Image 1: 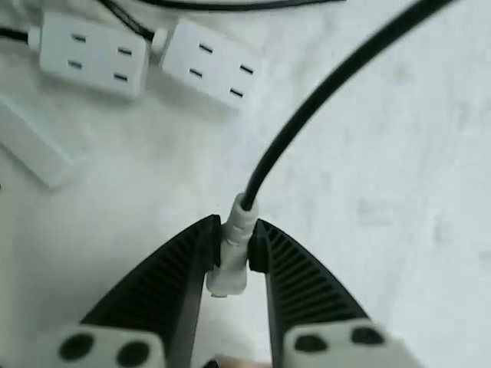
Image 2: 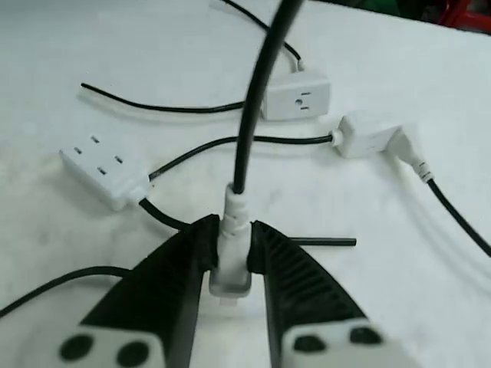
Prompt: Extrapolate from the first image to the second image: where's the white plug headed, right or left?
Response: left

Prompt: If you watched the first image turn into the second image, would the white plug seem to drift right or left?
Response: left

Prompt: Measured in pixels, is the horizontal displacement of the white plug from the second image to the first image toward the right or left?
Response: right

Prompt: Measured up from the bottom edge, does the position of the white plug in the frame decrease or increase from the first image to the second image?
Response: decrease

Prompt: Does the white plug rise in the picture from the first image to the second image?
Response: no

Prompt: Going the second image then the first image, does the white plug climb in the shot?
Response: yes

